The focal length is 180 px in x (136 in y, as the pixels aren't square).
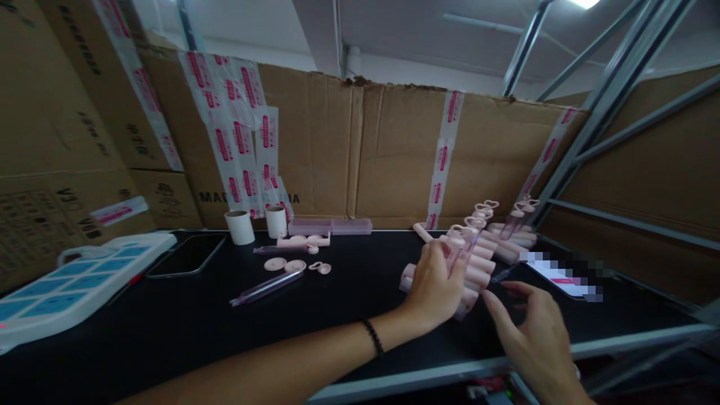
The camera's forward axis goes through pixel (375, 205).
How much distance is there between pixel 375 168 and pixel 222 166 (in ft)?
1.19

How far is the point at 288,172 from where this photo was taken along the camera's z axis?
456 millimetres

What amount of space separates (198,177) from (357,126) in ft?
1.34

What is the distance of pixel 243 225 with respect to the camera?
43.0 centimetres

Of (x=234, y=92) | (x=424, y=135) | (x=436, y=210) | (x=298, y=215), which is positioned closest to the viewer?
(x=234, y=92)

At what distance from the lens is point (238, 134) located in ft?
1.30

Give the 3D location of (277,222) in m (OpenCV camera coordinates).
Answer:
(-0.251, 0.058, 0.470)

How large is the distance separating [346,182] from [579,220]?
0.76 meters

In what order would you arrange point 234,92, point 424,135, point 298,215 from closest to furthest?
point 234,92 < point 424,135 < point 298,215

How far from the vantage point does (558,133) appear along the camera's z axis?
528 mm

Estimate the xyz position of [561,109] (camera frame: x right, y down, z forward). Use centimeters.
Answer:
(49.2, -33.2, 48.4)

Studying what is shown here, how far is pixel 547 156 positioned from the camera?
1.862ft

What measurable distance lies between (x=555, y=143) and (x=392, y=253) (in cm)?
64.9

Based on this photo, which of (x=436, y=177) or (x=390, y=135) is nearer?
(x=390, y=135)

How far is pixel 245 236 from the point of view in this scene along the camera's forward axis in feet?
1.44

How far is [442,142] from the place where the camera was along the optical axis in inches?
19.22

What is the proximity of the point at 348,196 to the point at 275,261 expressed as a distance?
10.60 inches

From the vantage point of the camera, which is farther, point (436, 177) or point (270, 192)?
point (436, 177)

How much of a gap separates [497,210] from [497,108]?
0.41 meters

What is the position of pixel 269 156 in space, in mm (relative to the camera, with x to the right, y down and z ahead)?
(-248, -150, 428)

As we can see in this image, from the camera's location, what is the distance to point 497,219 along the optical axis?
643 mm

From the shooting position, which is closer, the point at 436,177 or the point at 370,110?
the point at 370,110

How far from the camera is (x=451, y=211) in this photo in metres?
0.61
